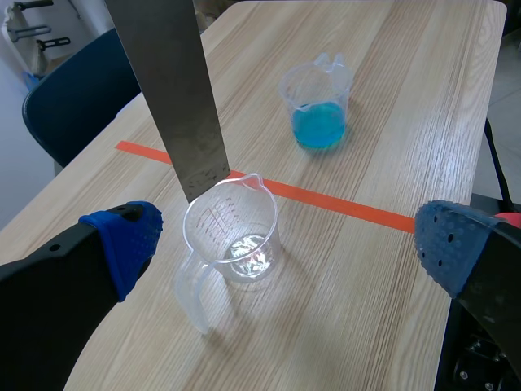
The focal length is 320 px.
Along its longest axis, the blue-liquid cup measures 12 cm.
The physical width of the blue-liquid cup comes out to 8 cm.
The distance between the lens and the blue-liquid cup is 46 cm.
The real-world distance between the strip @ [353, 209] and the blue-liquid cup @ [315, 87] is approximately 20 cm.
